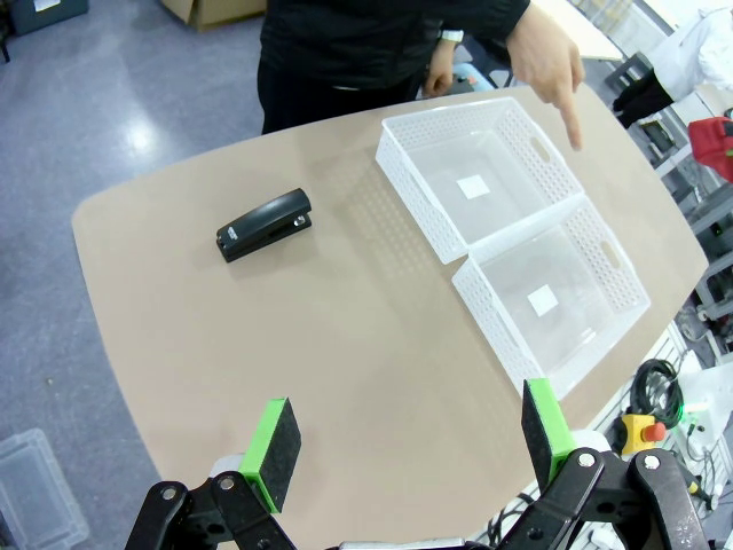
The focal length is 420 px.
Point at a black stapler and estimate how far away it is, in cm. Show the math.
Position in the image: (281, 217)
Edges: (217, 245), (310, 204)
Span in the image = √((310 - 217)² + (245 - 204)²) = 102 px
Real span ≈ 11.7 cm
Distance = focal length · real span / span in the image = 420 · 11.7 / 102 = 48.2 cm
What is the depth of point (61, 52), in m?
1.556
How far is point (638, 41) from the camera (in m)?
2.745
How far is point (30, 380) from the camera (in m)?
1.030
